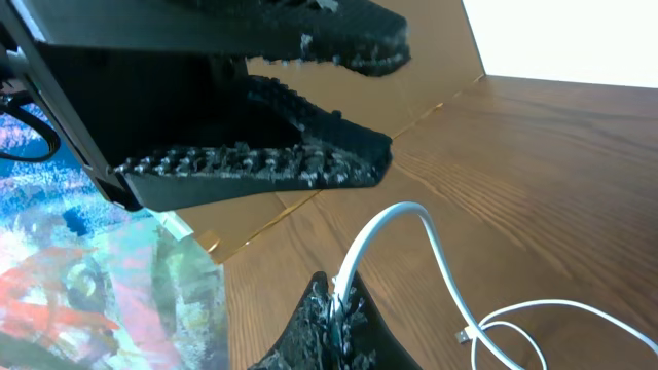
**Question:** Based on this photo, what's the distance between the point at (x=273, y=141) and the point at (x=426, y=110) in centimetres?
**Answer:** about 78.1 cm

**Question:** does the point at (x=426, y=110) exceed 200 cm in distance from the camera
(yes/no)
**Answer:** no

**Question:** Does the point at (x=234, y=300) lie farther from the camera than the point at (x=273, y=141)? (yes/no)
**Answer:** yes

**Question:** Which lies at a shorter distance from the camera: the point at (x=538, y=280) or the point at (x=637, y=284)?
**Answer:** the point at (x=637, y=284)

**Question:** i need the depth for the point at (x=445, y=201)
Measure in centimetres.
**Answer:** about 55.9 cm

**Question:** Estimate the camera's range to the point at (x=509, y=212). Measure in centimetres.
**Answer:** about 47.5 cm

